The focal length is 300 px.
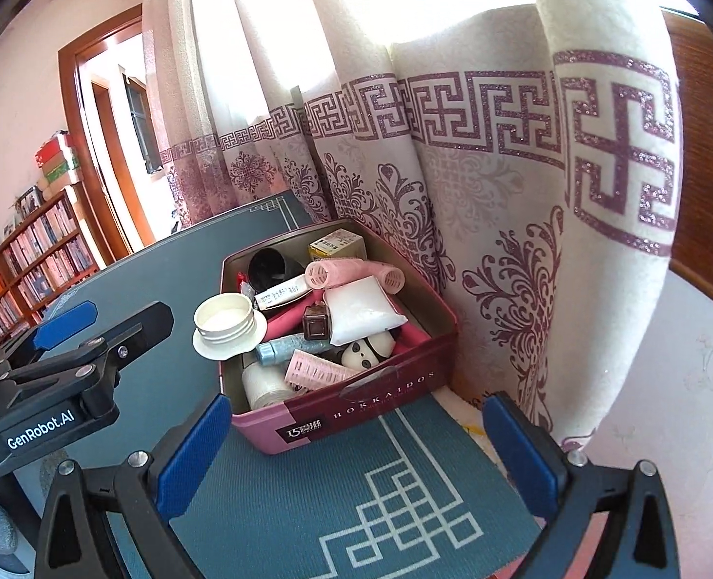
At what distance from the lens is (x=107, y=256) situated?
4.539 ft

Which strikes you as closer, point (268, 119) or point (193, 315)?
point (193, 315)

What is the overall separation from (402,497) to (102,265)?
193.9 centimetres

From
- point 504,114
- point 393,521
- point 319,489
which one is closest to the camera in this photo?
point 504,114

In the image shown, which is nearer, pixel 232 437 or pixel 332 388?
pixel 332 388

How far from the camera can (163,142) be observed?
778 mm

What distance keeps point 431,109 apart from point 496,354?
194mm

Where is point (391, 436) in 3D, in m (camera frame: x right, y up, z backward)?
(0.027, -0.111, -0.207)

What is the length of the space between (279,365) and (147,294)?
1.302 feet

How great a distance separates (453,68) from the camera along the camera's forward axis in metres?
0.136

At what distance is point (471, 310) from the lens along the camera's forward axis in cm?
23.0

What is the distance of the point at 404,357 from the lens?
0.685 ft

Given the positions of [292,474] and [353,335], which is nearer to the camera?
[292,474]

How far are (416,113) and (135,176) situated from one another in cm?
322.1

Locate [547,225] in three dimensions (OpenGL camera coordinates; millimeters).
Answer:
(108, 38, -142)

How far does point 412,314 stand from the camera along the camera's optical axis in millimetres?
305

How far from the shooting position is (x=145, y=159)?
9.191 ft

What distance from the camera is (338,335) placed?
0.236 m

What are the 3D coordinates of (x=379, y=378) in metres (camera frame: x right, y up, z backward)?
(0.017, -0.064, -0.208)

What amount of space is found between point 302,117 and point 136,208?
258.0cm

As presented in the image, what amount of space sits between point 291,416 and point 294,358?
1.77 inches

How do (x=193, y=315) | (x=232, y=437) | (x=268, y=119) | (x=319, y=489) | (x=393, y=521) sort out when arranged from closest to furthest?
(x=393, y=521)
(x=319, y=489)
(x=232, y=437)
(x=193, y=315)
(x=268, y=119)

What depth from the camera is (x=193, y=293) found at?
0.420 metres
